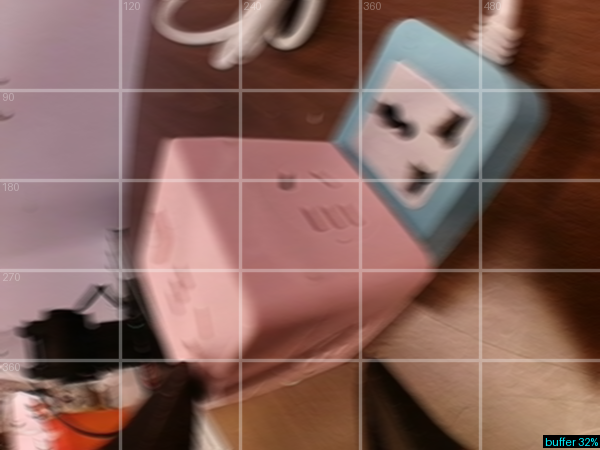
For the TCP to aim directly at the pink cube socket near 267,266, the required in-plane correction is 0.3 cm to the left and 3.6 cm up.
